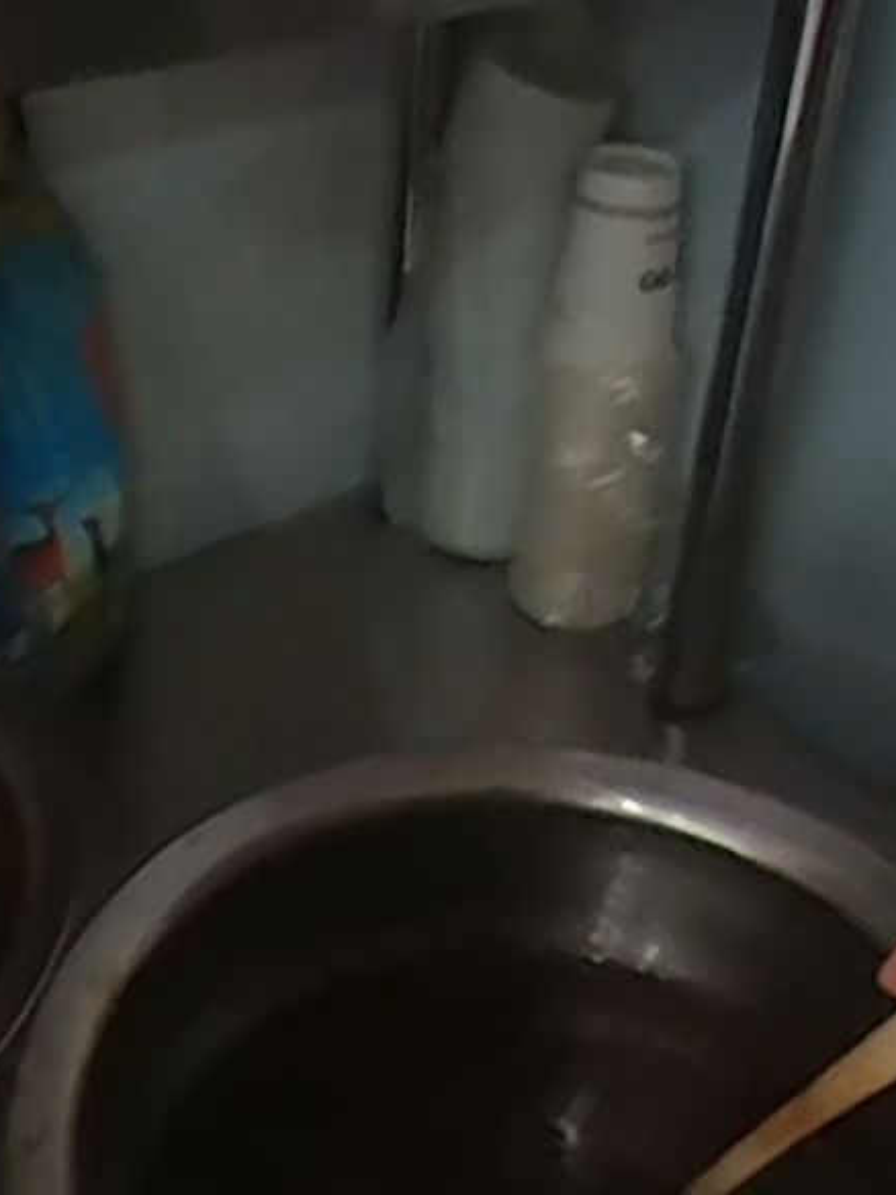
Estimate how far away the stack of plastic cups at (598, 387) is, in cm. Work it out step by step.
Edge pixels: (641, 144), (570, 630)
Actual size: about 26.8 cm
Size in the image = sqrt((641 - 570)^2 + (630 - 144)^2) = 491 px
Focal length: about 1640 px
Depth = focal length * actual size / size in the image = 1640 * 26.8 / 491 = 89.5 cm
